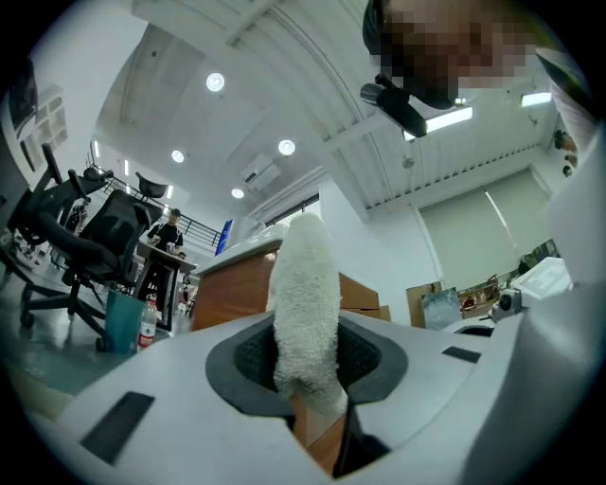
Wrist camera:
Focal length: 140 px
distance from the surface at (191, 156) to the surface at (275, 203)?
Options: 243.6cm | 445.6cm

445.6cm

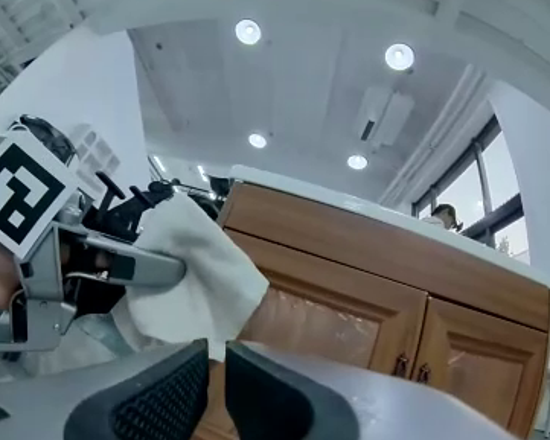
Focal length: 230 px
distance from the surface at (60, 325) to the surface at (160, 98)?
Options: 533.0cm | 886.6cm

886.6cm

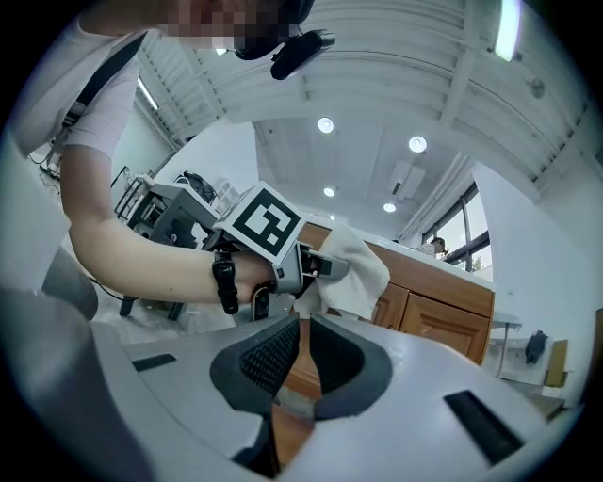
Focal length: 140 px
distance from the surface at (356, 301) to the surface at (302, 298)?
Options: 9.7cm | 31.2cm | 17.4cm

9.7cm

